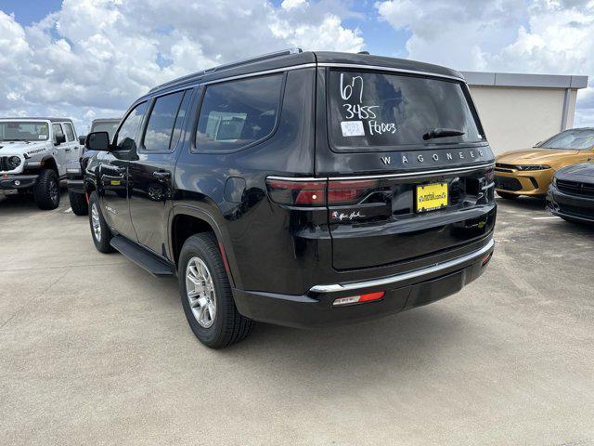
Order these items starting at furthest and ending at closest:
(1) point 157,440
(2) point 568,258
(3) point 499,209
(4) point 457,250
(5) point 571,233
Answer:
(3) point 499,209, (5) point 571,233, (2) point 568,258, (4) point 457,250, (1) point 157,440

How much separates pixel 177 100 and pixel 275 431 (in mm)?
2516

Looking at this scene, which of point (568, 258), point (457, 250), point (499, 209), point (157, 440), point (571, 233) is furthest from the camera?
point (499, 209)

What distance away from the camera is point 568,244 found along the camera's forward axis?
582 centimetres

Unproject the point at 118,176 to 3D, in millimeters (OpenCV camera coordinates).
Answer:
(-1707, -448, 4324)

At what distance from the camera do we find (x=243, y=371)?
9.46 feet

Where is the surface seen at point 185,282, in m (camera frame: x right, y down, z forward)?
(-0.81, 0.43, 3.30)

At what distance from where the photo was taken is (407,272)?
8.27 feet

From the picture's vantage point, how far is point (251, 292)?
2.54m

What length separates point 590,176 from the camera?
6.03 metres

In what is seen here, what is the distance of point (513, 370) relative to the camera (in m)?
2.85

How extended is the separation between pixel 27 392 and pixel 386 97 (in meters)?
2.70

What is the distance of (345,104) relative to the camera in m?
2.38

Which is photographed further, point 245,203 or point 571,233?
point 571,233

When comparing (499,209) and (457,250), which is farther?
(499,209)

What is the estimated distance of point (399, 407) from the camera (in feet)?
8.18

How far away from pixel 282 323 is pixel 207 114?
60.6 inches

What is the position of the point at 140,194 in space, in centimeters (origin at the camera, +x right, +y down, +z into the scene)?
(-133, -24, 386)

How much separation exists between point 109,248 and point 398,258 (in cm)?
427

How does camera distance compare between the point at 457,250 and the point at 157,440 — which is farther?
the point at 457,250

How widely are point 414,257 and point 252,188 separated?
98cm

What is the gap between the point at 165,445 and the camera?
222 centimetres

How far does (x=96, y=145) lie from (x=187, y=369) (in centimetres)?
264
